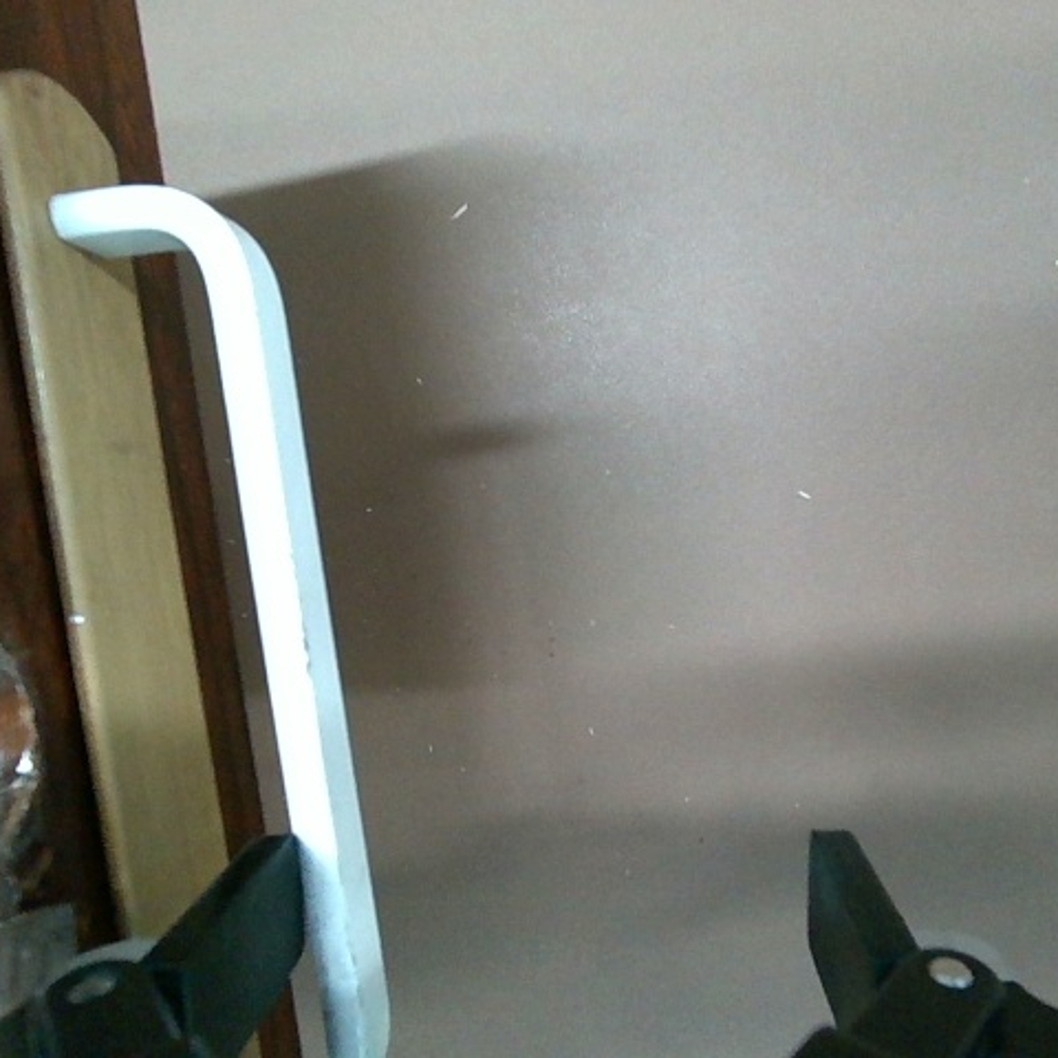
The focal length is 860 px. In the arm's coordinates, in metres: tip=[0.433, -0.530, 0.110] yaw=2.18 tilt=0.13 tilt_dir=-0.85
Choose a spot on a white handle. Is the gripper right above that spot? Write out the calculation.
White handle: at (137, 219)
Going straight down, the gripper lands at: (632, 691)
Error right in the picture ≈ -0.070 m
Error up in the picture ≈ 0.120 m
Picture right, in the arm's axes = (cos(yaw), sin(yaw)) = (cos(2.18), sin(2.18)) = (-0.572, 0.820)
Picture up, in the arm's axes = (-sin(yaw), cos(yaw)) = (-0.820, -0.572)
Move = error right · picture right + error up · picture up = -0.070 · (-0.572, 0.820) + 0.120 · (-0.820, -0.572) = (-0.058, -0.126) m
New position = tip + move = (0.433, -0.530) + (-0.058, -0.126) = (0.375, -0.656) m
Length of the move = √((-0.058)² + (-0.126)²) = 0.139 m
Lined up (within 0.02 m)? 0.139 ≥ 0.02, so no
